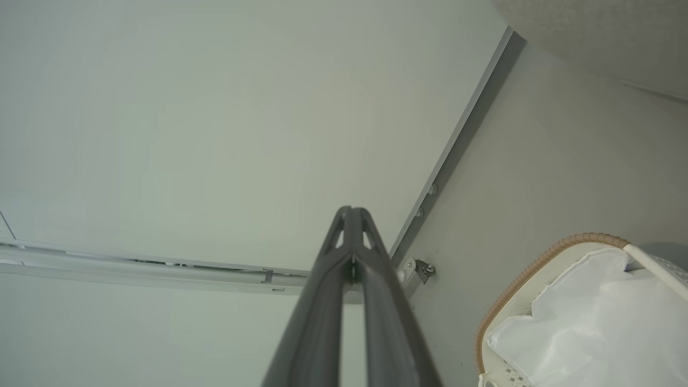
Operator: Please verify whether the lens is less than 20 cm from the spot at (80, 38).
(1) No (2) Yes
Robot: (1)
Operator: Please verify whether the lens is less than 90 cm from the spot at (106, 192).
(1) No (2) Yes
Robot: (2)
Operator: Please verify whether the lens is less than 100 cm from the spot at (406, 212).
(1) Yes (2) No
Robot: (1)
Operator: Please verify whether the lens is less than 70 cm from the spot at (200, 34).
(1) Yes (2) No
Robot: (1)
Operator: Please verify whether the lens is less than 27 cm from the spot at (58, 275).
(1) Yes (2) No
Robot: (2)
